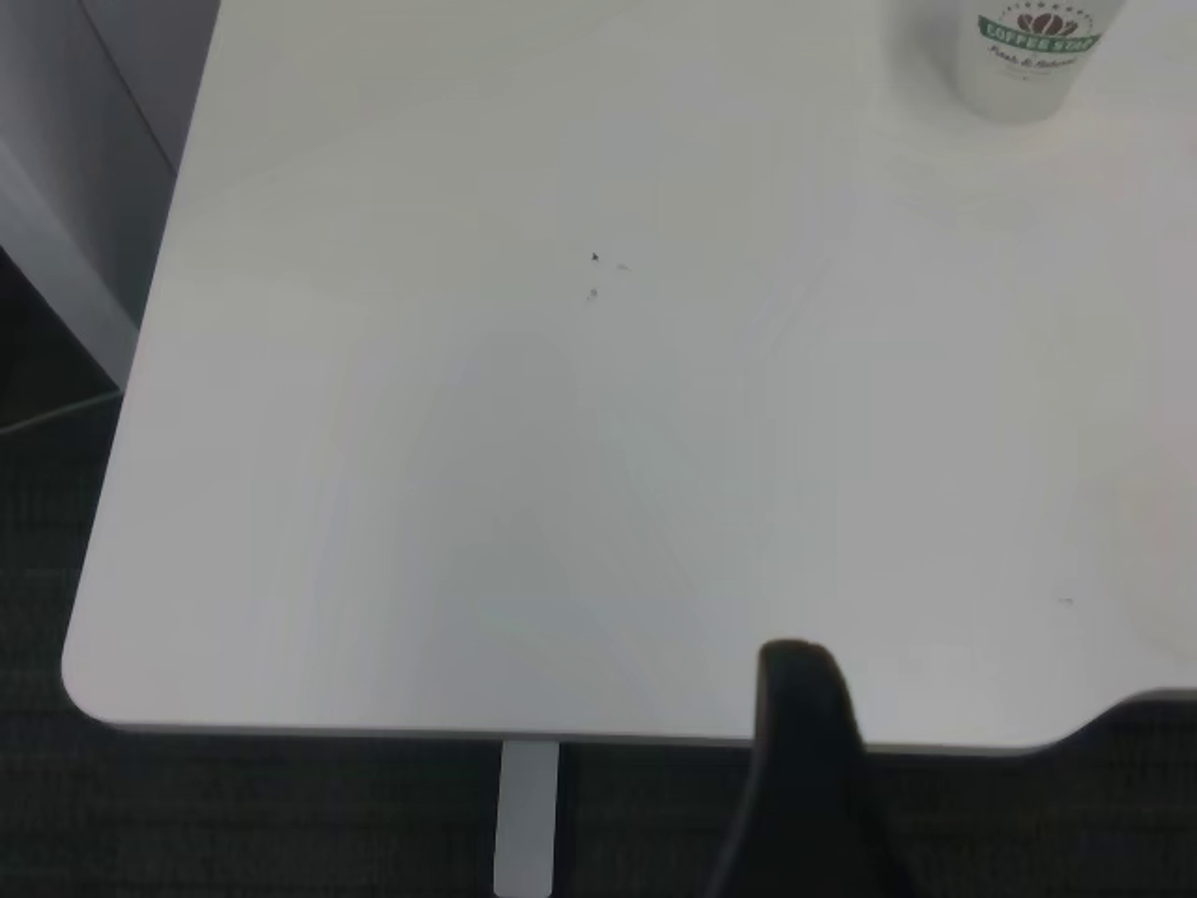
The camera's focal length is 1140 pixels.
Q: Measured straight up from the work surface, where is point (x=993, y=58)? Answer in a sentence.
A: It's 39 millimetres up.
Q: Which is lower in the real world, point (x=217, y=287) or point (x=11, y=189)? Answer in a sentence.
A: It's point (x=217, y=287).
